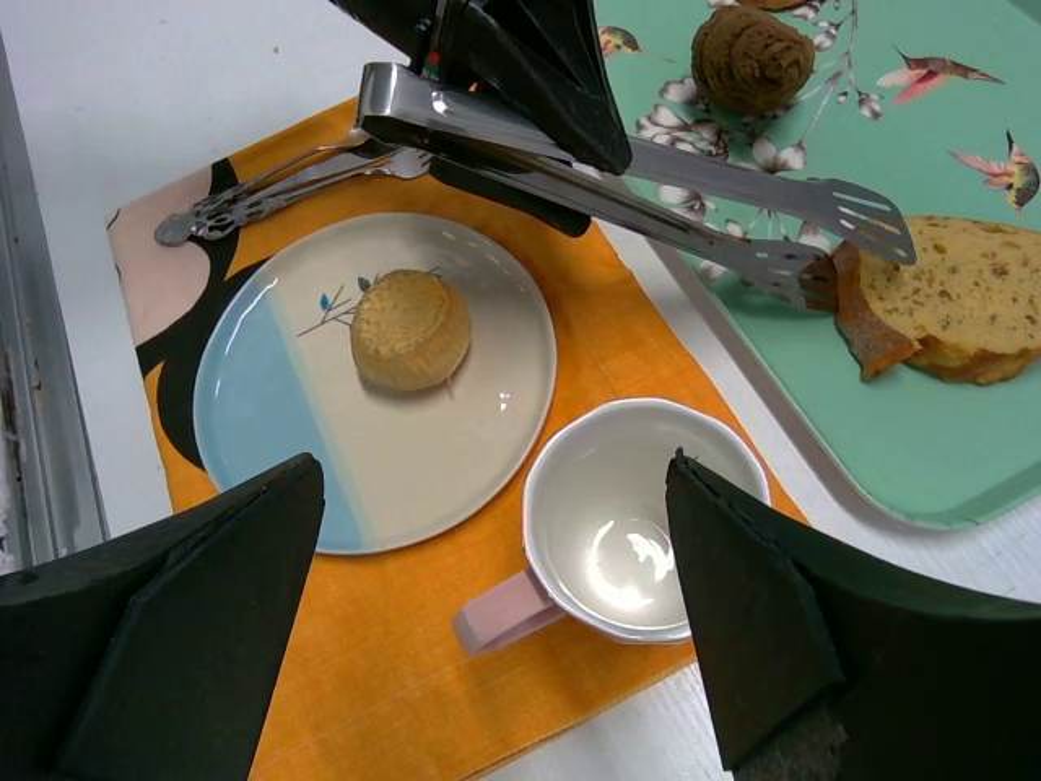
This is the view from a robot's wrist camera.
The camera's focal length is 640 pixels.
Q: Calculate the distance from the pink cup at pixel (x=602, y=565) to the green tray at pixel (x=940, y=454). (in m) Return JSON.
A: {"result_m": 0.178}
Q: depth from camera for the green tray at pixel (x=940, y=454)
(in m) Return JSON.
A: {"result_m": 0.314}
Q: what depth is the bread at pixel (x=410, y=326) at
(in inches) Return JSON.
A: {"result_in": 12.9}
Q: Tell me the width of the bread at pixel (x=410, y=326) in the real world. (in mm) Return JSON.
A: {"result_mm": 62}
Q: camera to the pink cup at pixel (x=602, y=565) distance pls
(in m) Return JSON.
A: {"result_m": 0.306}
